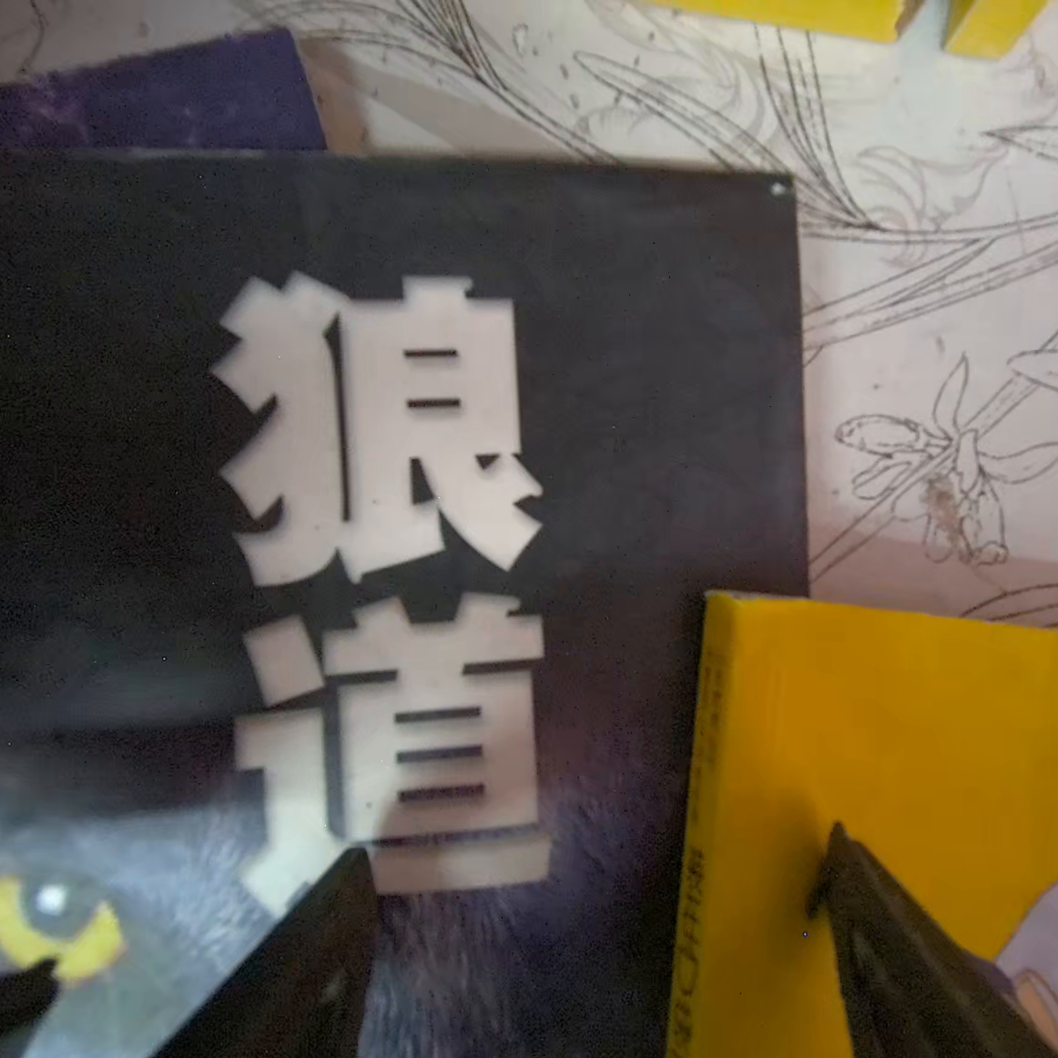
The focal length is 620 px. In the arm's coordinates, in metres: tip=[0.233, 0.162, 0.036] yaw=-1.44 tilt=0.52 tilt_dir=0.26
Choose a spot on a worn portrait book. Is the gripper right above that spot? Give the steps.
Worn portrait book: at (342, 457)
Spot straight below the gripper: (591, 868)
Error right in the image ~ -0.039 m
Error up in the image ~ 0.062 m
Image right, in the arm's axes = (cos(yaw), sin(yaw)) = (cos(-1.44), sin(-1.44)) = (0.130, -0.991)
Image up, in the arm's axes = (-sin(yaw), cos(yaw)) = (0.991, 0.130)
Move = error right * image right + error up * image up = -0.039 * (0.130, -0.991) + 0.062 * (0.991, 0.130) = (0.056, 0.047) m
New position = tip + move = (0.233, 0.162) + (0.056, 0.047) = (0.289, 0.209) m
Distance to move = sqrt(0.056**2 + 0.047**2) = 0.073 m
Lined up (within 0.02 m)? 0.073 >= 0.02, so no
